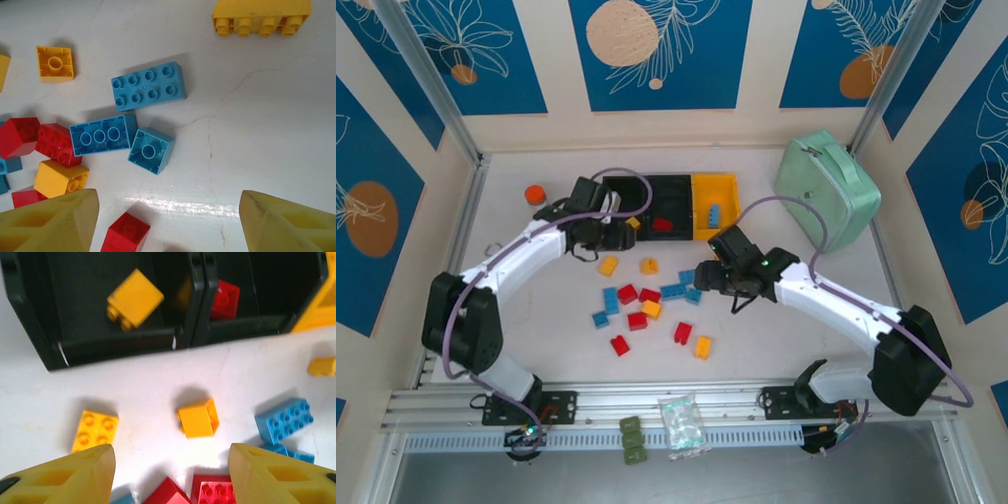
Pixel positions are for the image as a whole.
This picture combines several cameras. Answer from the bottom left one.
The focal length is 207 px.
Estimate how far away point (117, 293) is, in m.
0.171
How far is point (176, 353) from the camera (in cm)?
22.0
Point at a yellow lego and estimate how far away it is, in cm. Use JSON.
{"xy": [135, 299], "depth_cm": 17.5}
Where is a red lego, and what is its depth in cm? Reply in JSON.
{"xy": [225, 299], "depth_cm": 20.9}
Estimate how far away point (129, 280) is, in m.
0.173
